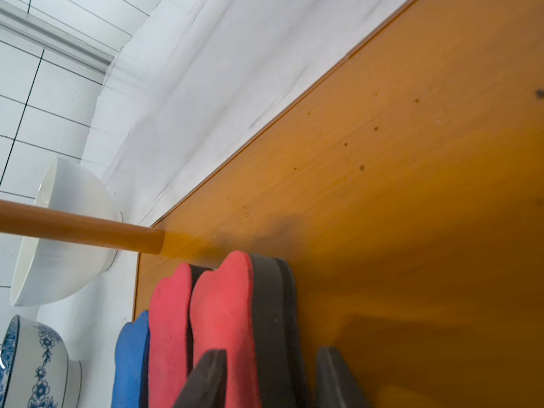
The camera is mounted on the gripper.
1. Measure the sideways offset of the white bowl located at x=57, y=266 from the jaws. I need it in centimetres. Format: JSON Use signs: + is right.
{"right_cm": -16.7}
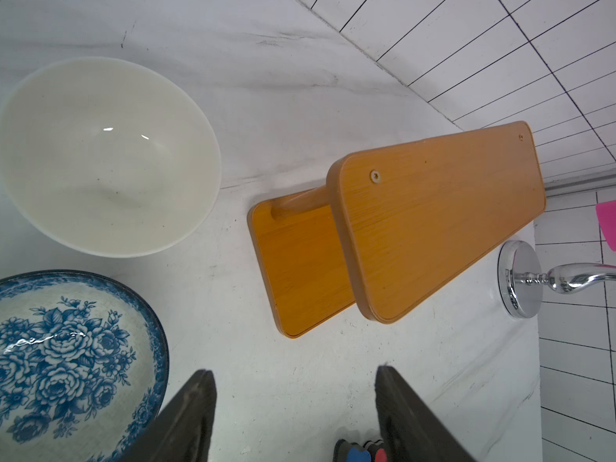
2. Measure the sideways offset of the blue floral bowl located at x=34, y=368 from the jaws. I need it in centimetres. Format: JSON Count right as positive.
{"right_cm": -16.5}
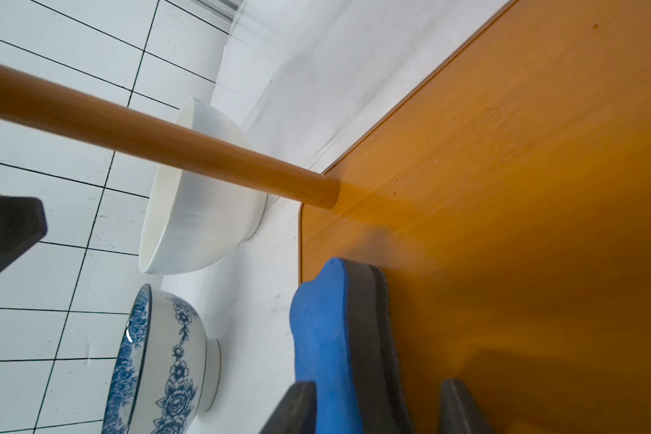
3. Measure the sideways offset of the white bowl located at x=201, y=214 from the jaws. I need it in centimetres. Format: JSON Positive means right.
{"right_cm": -11.0}
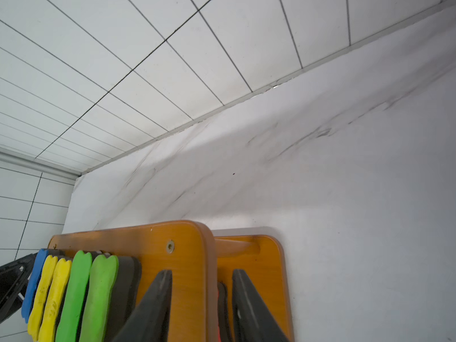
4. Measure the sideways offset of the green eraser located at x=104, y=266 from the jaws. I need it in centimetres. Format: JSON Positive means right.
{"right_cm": -7.0}
